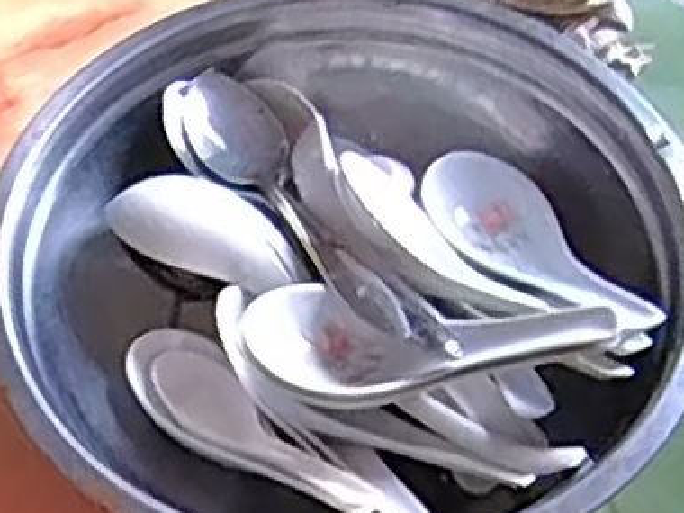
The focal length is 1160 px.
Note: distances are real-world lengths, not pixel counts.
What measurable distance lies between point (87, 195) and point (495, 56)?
7.17 inches

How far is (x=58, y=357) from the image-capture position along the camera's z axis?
430 mm

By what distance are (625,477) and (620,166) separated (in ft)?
0.487

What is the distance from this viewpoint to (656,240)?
44.4 cm

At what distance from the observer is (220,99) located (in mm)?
493

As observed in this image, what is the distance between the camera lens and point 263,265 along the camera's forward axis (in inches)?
17.20

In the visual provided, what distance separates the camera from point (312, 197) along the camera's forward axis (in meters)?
0.454

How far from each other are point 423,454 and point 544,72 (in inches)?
6.76

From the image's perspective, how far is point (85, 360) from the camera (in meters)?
0.446

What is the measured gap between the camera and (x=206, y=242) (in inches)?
17.28

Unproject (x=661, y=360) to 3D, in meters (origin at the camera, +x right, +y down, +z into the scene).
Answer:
(0.108, 0.035, 0.402)

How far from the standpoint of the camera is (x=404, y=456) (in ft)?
1.356

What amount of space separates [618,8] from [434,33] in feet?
0.367

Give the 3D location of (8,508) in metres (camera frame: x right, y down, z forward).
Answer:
(-0.125, 0.094, 0.436)

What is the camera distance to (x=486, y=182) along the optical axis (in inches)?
19.13

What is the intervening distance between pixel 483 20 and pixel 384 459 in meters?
0.195

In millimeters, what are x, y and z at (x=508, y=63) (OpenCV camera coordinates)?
(70, -82, 492)
